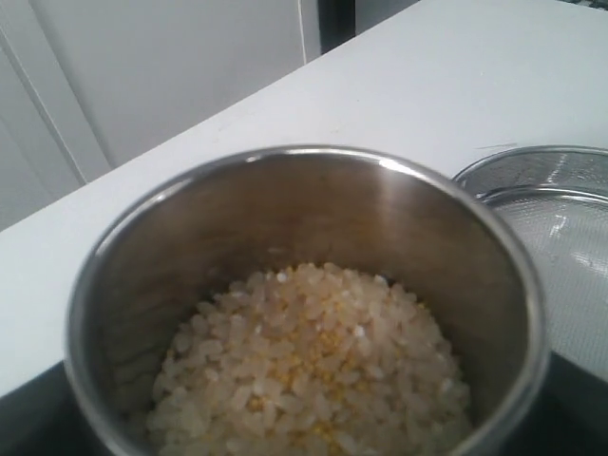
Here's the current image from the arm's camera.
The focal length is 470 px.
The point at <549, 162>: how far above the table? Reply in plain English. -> It's 0.040 m up.
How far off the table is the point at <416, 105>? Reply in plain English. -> Its height is 0.000 m.
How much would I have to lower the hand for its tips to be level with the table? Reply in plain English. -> The tips are 0.167 m up.
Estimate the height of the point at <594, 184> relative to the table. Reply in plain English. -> It's 0.025 m up.
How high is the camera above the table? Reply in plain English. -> It's 0.271 m up.
